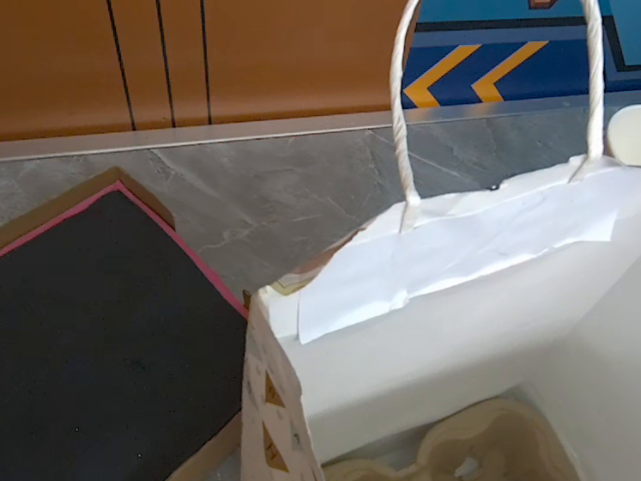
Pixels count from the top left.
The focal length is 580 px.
<question>So how far away from us is the spot at pixel <160, 123> in this picture?
[A] 595 mm [B] 928 mm [C] 382 mm [D] 1445 mm</question>
<answer>A</answer>
<question>whats closer to the camera the spot at pixel <53, 442> or the spot at pixel <178, 100>
[A] the spot at pixel <53, 442> [B] the spot at pixel <178, 100></question>
<answer>A</answer>
<question>How far away does the spot at pixel <340, 93> sit from the point where this was shot?
[A] 1136 mm [B] 2074 mm [C] 3787 mm [D] 622 mm</question>
<answer>D</answer>
